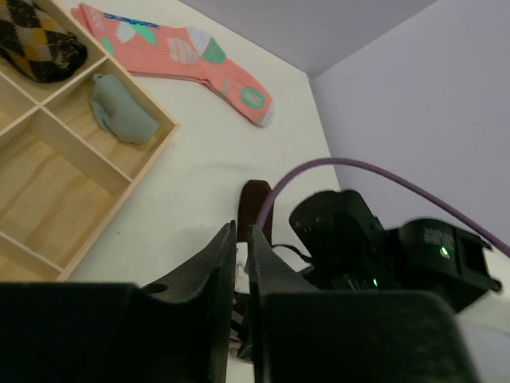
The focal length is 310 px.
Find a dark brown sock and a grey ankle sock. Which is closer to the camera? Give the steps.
Dark brown sock: at (256, 191), depth ≈ 54.2 cm
Grey ankle sock: at (117, 113), depth ≈ 35.9 cm
Compare the depths: 35.9 < 54.2
Answer: grey ankle sock
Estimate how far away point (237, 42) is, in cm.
66.6
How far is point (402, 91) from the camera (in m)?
0.761
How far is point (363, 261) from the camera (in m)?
0.290
